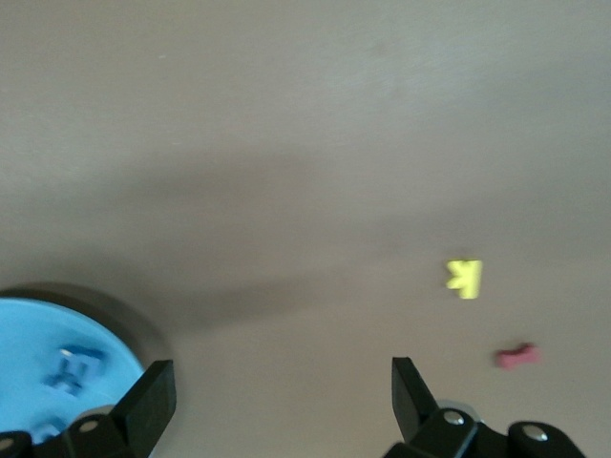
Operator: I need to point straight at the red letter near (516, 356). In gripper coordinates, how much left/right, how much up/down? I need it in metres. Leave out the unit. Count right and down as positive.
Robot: [0.19, 0.07]
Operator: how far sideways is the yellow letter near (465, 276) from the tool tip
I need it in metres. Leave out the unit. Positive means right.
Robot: 0.14
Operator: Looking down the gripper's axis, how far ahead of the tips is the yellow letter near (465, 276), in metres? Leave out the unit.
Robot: 0.13
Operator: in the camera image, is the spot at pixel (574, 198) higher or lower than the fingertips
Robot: higher
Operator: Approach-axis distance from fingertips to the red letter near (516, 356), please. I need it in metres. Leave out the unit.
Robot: 0.15
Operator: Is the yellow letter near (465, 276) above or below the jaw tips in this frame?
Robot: above
